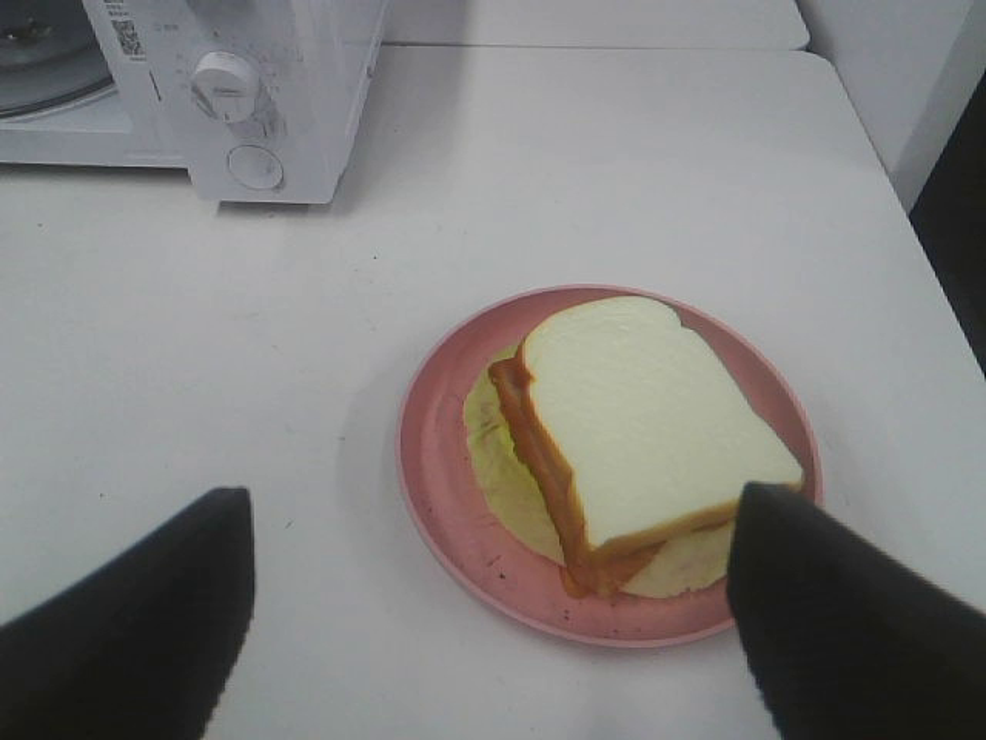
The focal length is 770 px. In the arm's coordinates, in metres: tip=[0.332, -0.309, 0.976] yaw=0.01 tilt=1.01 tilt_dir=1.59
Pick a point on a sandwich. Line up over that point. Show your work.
Sandwich: at (647, 433)
Where the gripper would land: below the picture
Error right in the picture ≈ 0.076 m
Error up in the picture ≈ 0.135 m
Picture right, in the arm's axes = (cos(yaw), sin(yaw)) = (cos(0.01), sin(0.01)) = (1.000, 0.010)
Picture up, in the arm's axes = (-sin(yaw), cos(yaw)) = (-0.010, 1.000)
Move = error right * picture right + error up * picture up = 0.076 * (1.000, 0.010) + 0.135 * (-0.010, 1.000) = (0.075, 0.136) m
Target = tip + move = (0.332, -0.309) + (0.075, 0.136) = (0.407, -0.173) m
Length of the move = sqrt(0.075^2 + 0.136^2) = 0.155 m
Lined up already (within 0.02 m)? 0.155 >= 0.02, so no
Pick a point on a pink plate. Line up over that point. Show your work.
Pink plate: at (439, 480)
Where the gripper would land: below the picture
Error right in the picture ≈ -0.024 m
Error up in the picture ≈ 0.133 m
Picture right, in the arm's axes = (cos(yaw), sin(yaw)) = (cos(0.01), sin(0.01)) = (1.000, 0.010)
Picture up, in the arm's axes = (-sin(yaw), cos(yaw)) = (-0.010, 1.000)
Move = error right * picture right + error up * picture up = -0.024 * (1.000, 0.010) + 0.133 * (-0.010, 1.000) = (-0.025, 0.133) m
Target = tip + move = (0.332, -0.309) + (-0.025, 0.133) = (0.307, -0.176) m
Length of the move = sqrt((-0.025)^2 + 0.133^2) = 0.135 m
Lined up already (within 0.02 m)? 0.135 >= 0.02, so no
